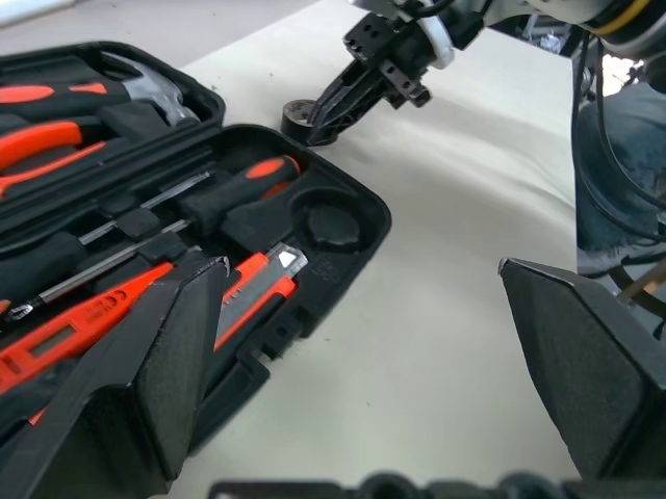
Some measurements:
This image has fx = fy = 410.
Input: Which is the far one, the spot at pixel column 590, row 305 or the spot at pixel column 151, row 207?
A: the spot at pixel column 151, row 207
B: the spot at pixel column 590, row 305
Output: A
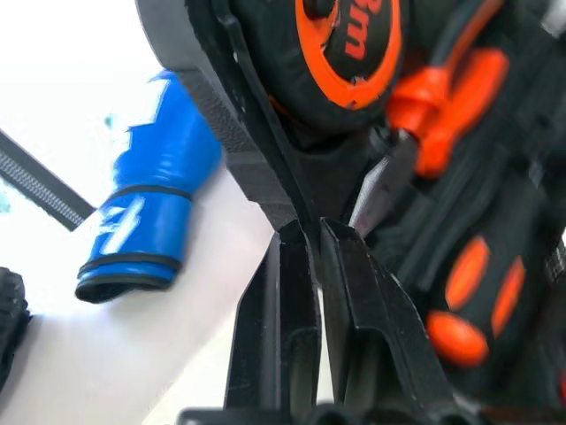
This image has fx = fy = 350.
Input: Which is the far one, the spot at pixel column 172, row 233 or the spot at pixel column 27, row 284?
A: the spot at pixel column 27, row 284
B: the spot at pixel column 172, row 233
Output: A
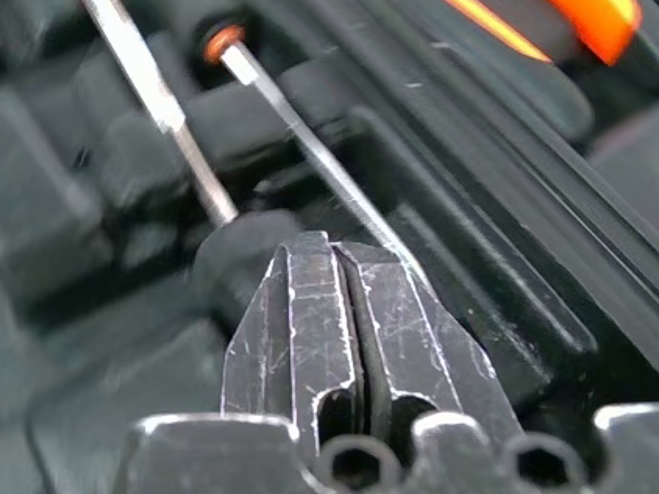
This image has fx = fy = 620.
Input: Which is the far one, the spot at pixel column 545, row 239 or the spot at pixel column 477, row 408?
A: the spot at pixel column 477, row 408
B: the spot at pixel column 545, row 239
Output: B
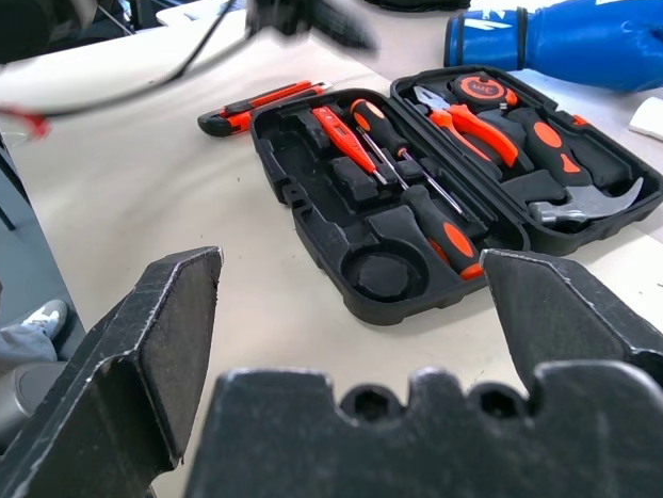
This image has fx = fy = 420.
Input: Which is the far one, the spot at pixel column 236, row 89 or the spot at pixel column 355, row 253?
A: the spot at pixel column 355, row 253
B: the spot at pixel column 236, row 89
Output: B
